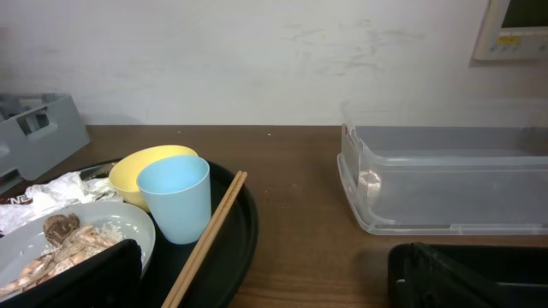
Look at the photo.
axial distance tip to the bowl at 128,168 (millimeters)	289
the chopstick left or right of hand	left
claw tip to the black tray at 216,283 distance (millimeters)	213
end effector tip to the round pale grey-white plate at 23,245 distance (millimeters)	373
lateral gap from the fingertips to the bowl at 128,168 (millimeters; use signs: + is right)	-213
the chopstick along-axis offset from the jaw tips (millimeters)	107
